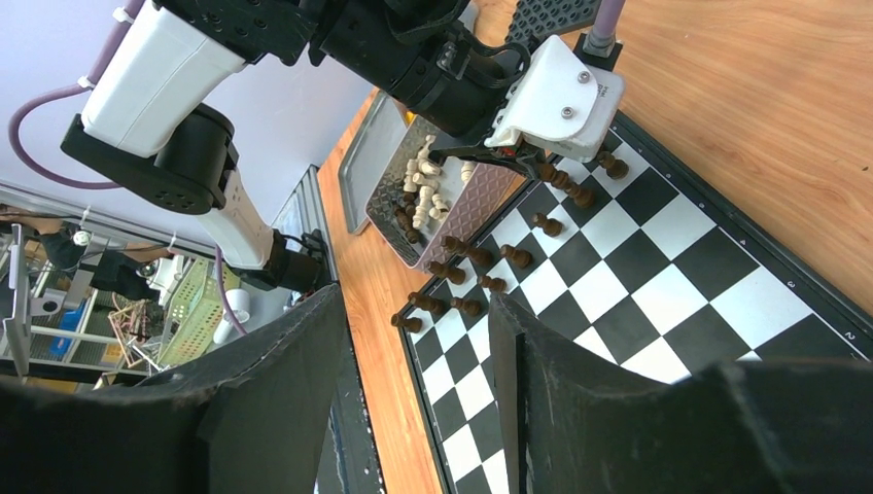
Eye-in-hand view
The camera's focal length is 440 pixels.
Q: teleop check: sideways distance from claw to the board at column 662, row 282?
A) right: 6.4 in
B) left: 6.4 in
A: A
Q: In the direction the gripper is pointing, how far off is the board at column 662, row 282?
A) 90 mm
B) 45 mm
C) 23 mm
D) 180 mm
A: A
